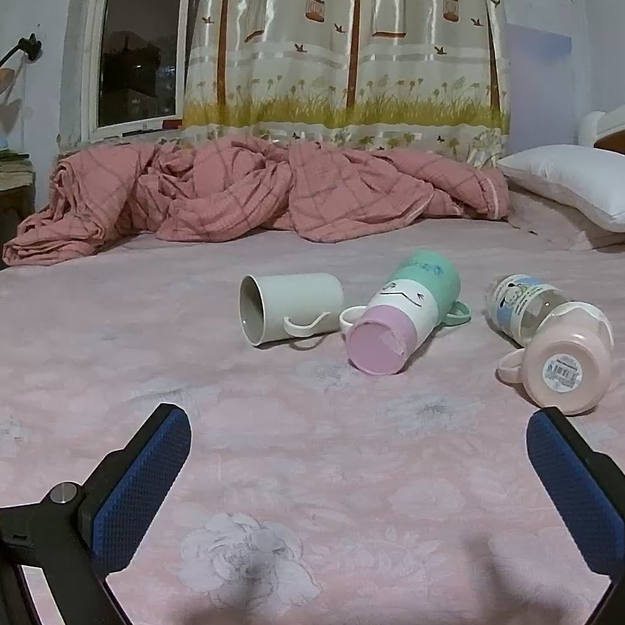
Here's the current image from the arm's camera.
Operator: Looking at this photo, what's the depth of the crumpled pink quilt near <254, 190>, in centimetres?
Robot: Its depth is about 105.8cm.
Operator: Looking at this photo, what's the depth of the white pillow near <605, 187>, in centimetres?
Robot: Its depth is about 84.9cm.
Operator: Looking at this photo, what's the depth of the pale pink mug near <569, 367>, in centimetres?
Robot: Its depth is about 29.3cm.
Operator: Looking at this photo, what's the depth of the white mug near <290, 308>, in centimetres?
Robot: Its depth is about 44.1cm.
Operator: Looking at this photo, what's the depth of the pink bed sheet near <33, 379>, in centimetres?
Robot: Its depth is about 33.4cm.
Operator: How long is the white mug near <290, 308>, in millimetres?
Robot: Around 131mm long.
